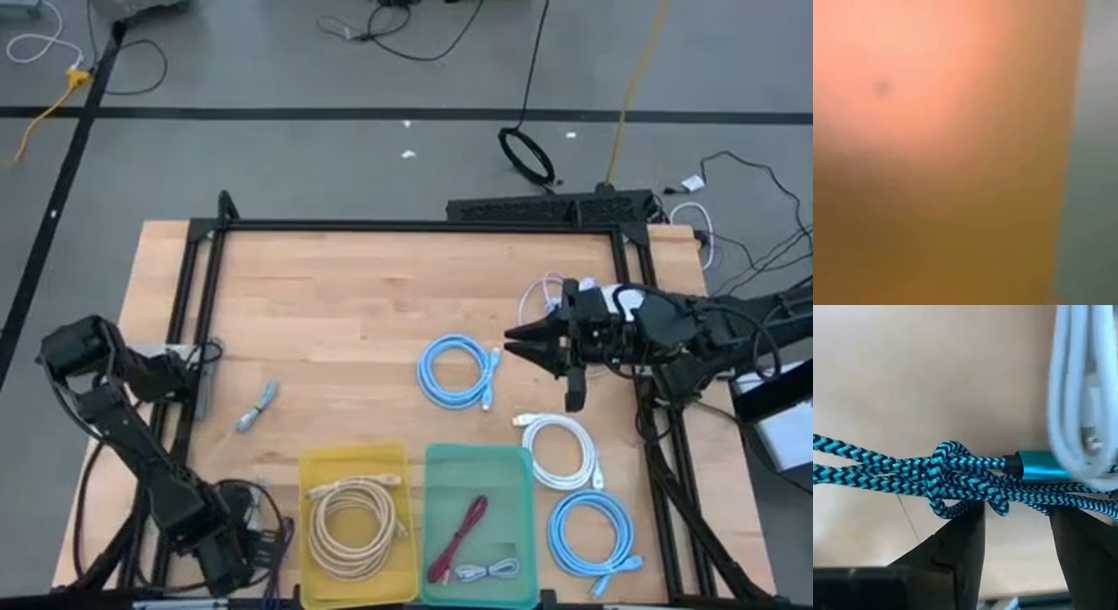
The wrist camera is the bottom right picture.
the spot at pixel [1024, 353] distance to camera (cm) ... 7.5
distance from camera to the spot at pixel [816, 379] (cm) ... 8.6
the spot at pixel [815, 344] camera distance (cm) ... 8.0
